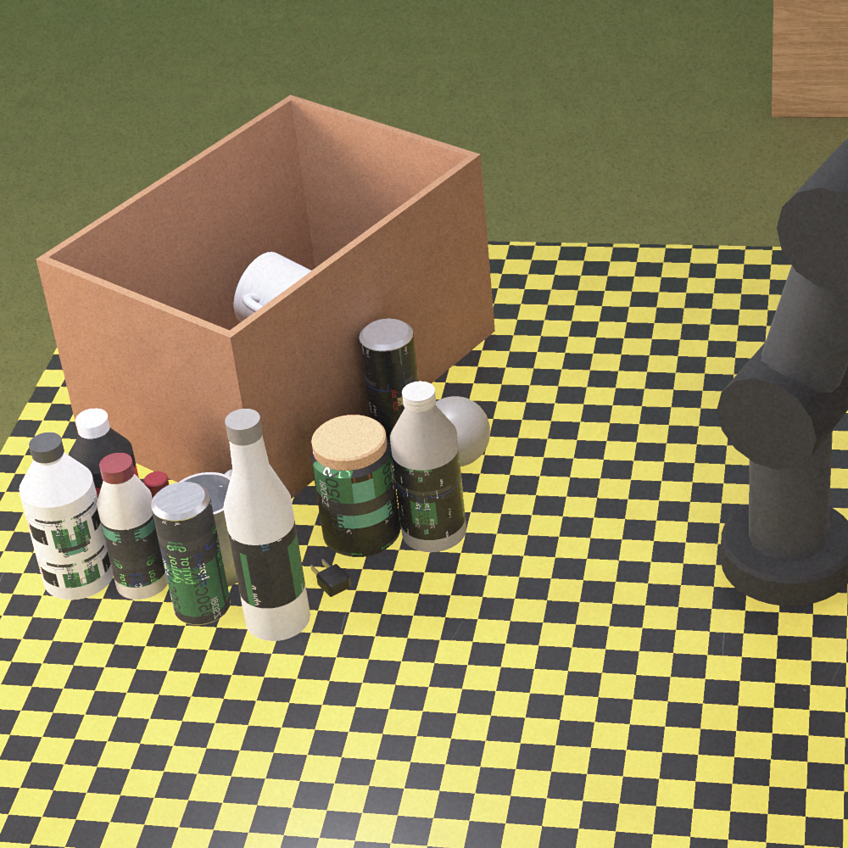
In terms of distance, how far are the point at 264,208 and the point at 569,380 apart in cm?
39.3

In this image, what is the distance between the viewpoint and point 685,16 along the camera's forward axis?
4.181m

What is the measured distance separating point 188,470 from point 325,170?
40.8cm

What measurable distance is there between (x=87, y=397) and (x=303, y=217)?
365mm

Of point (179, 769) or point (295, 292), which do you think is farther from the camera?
point (295, 292)

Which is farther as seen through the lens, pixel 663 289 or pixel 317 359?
pixel 663 289

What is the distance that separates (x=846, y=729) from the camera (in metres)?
1.715

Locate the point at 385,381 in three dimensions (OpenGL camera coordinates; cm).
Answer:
(-3.8, 4.2, -201.0)

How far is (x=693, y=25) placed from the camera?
13.609ft

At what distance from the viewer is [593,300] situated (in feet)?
7.401

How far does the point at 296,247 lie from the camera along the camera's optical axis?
7.591 feet

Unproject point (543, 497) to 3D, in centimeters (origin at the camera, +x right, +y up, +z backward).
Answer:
(11.7, -7.1, -199.3)

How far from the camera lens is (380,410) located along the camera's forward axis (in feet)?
6.677

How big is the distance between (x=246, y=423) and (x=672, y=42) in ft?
8.382

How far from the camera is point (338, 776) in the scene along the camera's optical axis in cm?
172.4

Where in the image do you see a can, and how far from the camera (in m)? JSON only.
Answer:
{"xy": [191, 553], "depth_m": 1.832}

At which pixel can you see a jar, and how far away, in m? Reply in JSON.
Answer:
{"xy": [355, 486], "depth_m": 1.887}

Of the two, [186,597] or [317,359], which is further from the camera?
[317,359]

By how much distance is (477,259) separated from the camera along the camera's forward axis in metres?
2.153
